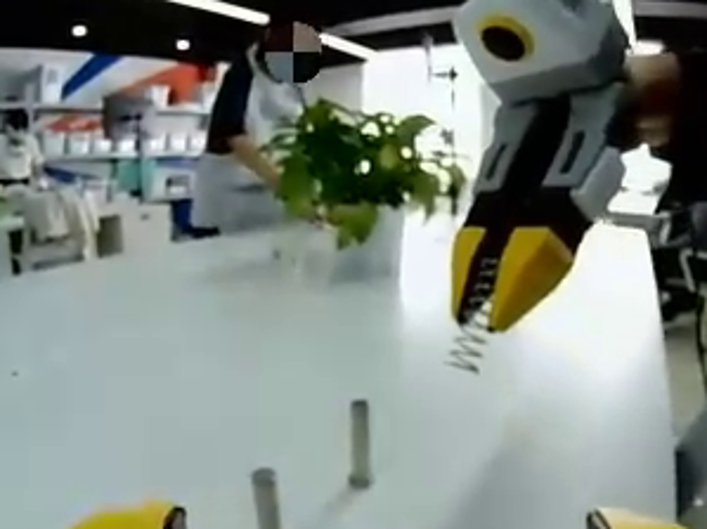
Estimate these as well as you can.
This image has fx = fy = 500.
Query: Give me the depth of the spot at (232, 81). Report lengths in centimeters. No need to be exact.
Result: 157 cm
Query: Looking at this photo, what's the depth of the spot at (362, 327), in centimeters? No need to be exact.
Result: 63 cm
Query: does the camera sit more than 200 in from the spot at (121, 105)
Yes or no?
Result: No
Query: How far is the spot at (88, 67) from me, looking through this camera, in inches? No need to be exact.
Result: 176 in
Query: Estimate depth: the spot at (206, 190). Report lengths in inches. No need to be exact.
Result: 67 in
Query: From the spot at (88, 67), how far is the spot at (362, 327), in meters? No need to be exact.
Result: 5.25 m
